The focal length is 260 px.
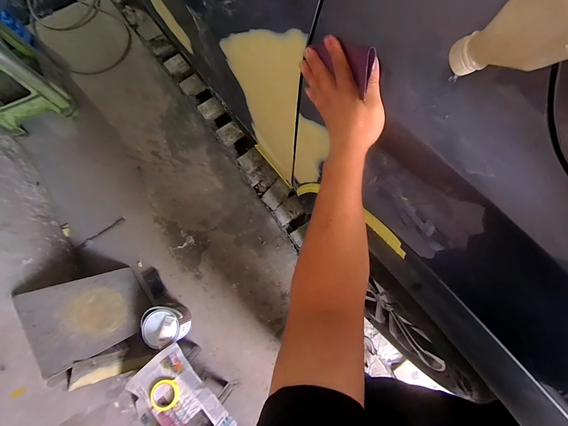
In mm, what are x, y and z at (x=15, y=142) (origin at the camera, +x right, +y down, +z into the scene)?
(-1567, -407, 1490)

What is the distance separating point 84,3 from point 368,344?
9.469ft

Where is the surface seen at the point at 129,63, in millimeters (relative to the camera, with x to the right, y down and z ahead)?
(-1056, -1018, 1747)

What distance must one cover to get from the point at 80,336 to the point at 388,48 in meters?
1.329

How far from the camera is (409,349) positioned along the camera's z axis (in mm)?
1006

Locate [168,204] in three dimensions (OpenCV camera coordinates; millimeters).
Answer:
(-656, -49, 1458)

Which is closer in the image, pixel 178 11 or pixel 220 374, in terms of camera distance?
pixel 178 11

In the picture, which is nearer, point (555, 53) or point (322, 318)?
point (555, 53)

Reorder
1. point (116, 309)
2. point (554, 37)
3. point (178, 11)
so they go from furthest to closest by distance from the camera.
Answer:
point (116, 309), point (178, 11), point (554, 37)

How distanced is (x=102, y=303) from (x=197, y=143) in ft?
3.421

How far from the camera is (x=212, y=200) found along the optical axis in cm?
146.7

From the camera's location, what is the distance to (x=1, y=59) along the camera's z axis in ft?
4.053

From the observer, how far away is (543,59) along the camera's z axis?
0.193 meters

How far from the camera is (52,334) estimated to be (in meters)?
0.932

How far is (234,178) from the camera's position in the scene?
1483 mm

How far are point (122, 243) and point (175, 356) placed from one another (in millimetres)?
820

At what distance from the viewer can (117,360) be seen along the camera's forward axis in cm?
105.1

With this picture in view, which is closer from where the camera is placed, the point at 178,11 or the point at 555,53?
the point at 555,53

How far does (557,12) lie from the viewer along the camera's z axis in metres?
0.172

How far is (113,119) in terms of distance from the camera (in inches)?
65.95

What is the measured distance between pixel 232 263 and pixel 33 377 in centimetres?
79.0

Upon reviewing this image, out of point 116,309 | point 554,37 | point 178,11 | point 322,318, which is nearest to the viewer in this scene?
point 554,37

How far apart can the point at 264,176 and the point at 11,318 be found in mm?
1184
